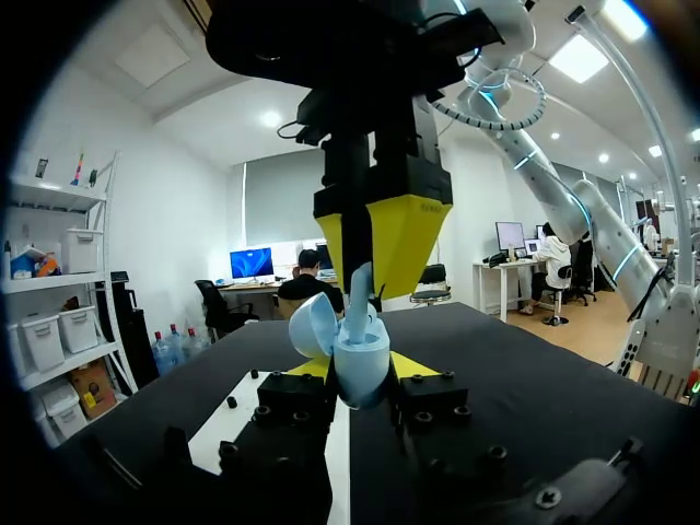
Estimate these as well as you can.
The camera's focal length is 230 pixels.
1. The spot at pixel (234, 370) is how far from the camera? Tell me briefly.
The spot at pixel (234, 370) sits 319 mm from the camera.
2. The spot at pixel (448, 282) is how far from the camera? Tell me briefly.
The spot at pixel (448, 282) sits 2788 mm from the camera.
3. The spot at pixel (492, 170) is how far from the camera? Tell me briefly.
The spot at pixel (492, 170) sits 2536 mm from the camera.
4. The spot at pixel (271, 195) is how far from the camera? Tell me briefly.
The spot at pixel (271, 195) sits 2856 mm from the camera.
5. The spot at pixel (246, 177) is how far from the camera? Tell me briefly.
The spot at pixel (246, 177) sits 2860 mm from the camera.
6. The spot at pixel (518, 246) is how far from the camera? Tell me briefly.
The spot at pixel (518, 246) sits 2270 mm from the camera.
